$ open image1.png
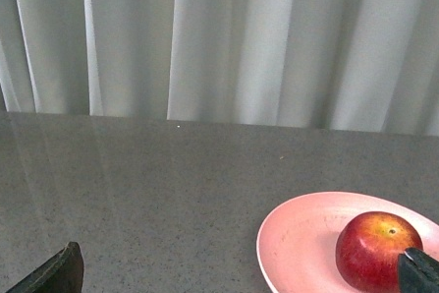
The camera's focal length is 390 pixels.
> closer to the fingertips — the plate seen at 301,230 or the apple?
The apple.
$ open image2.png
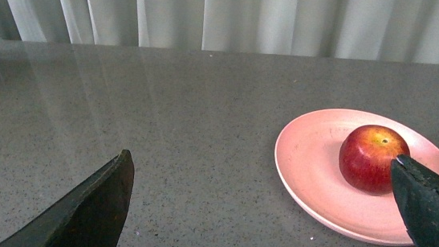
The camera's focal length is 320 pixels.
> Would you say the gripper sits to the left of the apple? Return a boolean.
True
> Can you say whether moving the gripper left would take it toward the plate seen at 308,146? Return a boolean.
False
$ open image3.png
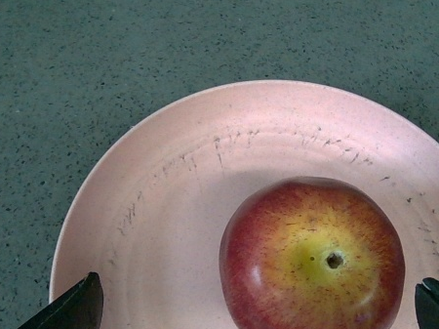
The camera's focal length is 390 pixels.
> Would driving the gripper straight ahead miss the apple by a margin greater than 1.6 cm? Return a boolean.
True
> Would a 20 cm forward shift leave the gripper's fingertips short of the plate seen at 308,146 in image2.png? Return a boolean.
True
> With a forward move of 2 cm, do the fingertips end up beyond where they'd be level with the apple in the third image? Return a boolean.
False
